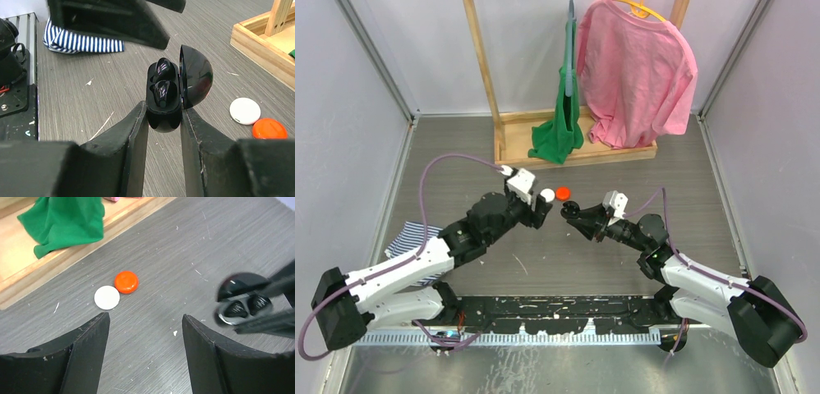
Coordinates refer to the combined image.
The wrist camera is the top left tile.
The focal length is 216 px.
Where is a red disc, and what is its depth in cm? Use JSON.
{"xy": [270, 127], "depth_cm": 32.3}
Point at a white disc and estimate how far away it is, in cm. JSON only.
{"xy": [245, 110], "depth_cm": 35.5}
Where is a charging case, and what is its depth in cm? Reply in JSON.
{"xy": [196, 75], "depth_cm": 11.3}
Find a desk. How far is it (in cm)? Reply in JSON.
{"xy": [105, 94], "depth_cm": 40.9}
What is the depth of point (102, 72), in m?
0.46
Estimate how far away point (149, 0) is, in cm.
21.9
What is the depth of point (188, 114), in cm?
11.7
